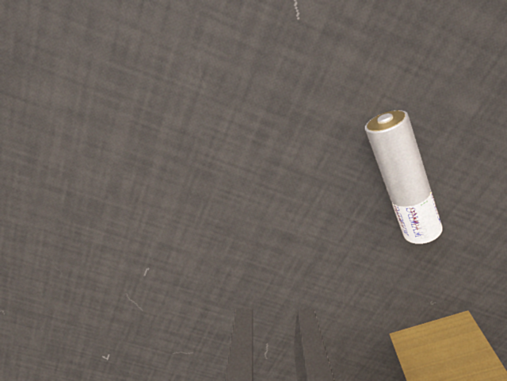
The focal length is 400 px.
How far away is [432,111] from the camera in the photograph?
14.0cm

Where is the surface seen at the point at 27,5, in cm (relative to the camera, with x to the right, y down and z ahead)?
(-7.0, -5.8, 12.4)

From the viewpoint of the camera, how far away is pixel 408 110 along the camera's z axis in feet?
0.459

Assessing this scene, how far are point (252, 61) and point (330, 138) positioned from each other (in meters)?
0.039

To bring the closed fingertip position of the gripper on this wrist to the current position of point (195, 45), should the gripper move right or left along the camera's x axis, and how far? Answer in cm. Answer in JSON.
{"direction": "left", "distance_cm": 2.6}

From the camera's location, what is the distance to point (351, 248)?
169 millimetres

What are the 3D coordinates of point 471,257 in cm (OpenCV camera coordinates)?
(9.4, 2.8, 17.1)

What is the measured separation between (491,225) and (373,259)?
0.161 feet

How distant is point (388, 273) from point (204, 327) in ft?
0.293

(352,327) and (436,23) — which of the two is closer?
(436,23)

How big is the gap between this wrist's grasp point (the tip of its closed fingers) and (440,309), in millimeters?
90

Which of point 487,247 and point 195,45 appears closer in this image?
point 195,45

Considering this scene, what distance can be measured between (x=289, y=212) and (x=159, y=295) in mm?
72

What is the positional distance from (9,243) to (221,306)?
3.73 inches

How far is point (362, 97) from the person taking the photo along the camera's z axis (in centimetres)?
13.8

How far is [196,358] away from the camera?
0.663ft

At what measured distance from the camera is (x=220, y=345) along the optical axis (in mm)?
198

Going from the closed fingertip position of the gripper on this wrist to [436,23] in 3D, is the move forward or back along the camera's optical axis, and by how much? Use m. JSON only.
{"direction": "back", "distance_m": 0.019}

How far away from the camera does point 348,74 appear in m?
0.134

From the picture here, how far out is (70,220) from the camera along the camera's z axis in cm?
16.2

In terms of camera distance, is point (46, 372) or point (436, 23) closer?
point (436, 23)

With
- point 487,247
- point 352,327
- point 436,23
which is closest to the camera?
point 436,23

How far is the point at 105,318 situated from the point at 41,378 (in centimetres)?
6.0

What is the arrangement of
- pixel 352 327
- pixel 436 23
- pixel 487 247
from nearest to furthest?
pixel 436 23, pixel 487 247, pixel 352 327

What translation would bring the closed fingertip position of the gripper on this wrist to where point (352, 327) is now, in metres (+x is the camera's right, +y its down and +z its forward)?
(0.040, 0.016, 0.047)

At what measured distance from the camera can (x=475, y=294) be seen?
18.1 centimetres

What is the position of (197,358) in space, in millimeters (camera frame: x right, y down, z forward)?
(-28, 86, 202)
